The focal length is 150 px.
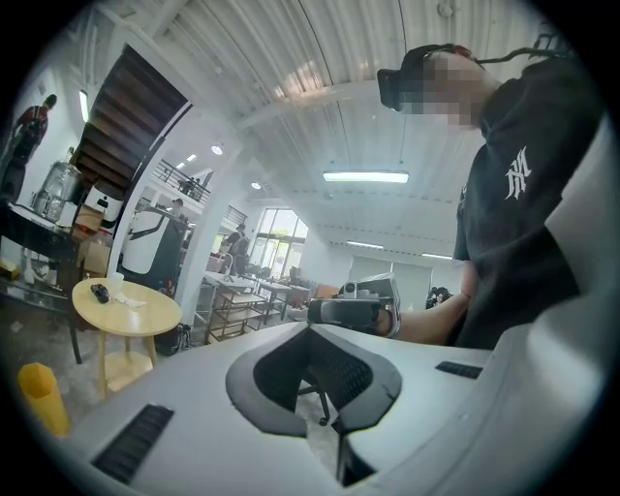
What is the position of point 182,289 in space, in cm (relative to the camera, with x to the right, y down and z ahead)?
(-146.4, 44.7, 133.3)

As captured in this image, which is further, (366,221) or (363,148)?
(366,221)

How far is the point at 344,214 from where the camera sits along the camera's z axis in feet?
11.927

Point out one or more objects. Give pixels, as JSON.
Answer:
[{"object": "white cup", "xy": [114, 282]}, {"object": "yellow bin", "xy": [44, 395]}]

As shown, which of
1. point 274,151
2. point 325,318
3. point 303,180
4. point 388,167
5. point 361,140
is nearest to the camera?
point 325,318

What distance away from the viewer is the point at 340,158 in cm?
194.5

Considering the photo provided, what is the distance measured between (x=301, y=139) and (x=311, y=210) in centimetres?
219.0

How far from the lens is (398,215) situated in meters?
2.964

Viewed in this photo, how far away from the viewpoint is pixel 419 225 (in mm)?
3039

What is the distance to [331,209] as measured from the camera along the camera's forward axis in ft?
11.662

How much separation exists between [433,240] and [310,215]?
12.035 feet

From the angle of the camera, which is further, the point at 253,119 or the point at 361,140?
the point at 361,140

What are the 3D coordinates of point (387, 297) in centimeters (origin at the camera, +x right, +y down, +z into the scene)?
(10.9, 6.8, 19.0)

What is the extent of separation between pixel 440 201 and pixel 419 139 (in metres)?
1.386

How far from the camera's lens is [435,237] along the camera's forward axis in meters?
3.347

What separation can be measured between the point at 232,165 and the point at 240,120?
60.1 centimetres

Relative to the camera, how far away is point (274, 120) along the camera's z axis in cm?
150.9

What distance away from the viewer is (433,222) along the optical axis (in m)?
2.725
